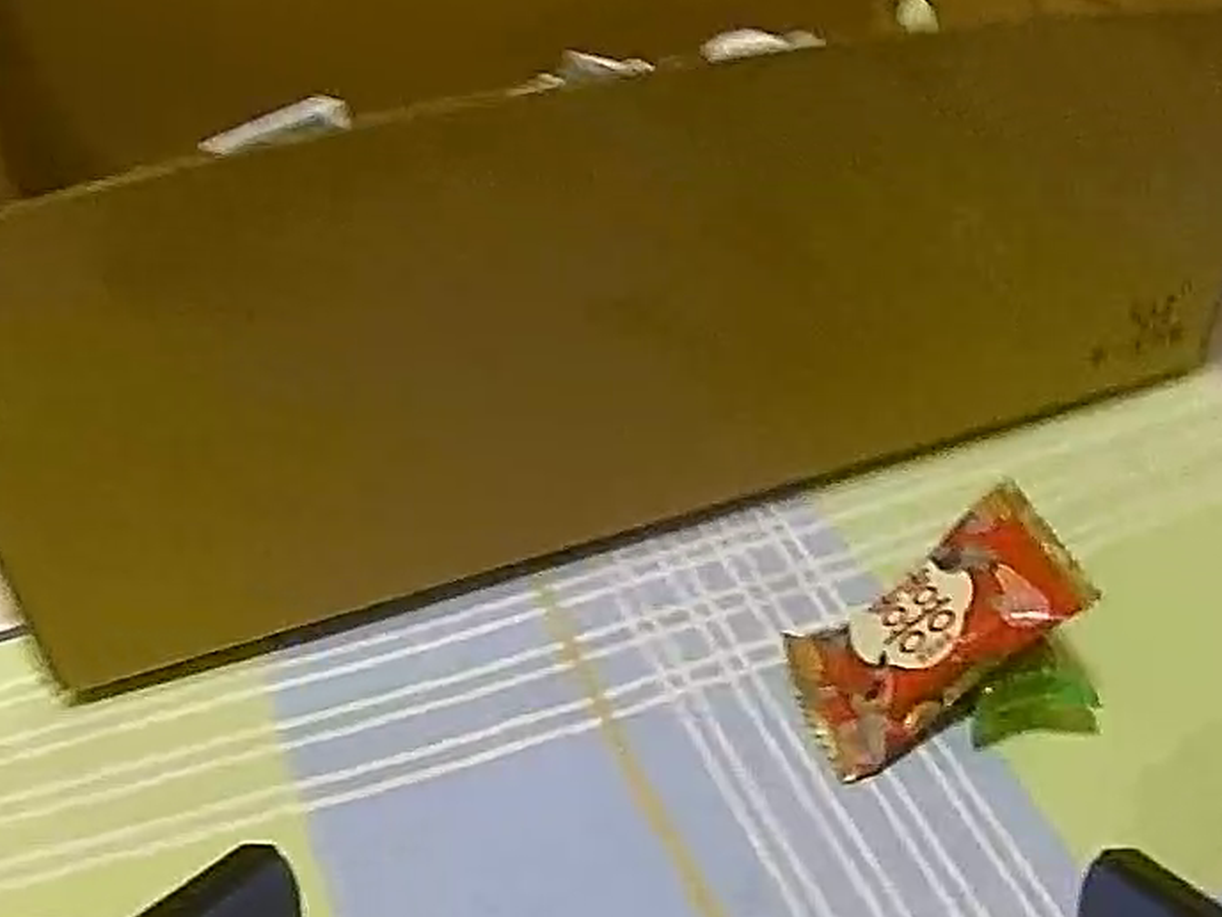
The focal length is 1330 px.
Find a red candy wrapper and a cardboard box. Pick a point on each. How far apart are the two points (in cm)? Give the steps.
Red candy wrapper: at (880, 676), depth ≈ 28.9 cm
Cardboard box: at (277, 388), depth ≈ 25.3 cm
Difference in the image plane ≈ 13.7 cm
Depth difference = 28.9 − 25.3 = 3.6 cm
Total distance = √(difference in the image plane² + depth difference²) = √(13.7² + 3.6²) = 14.2 cm
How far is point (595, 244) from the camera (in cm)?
26.0
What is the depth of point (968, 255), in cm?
30.8
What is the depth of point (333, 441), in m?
0.269
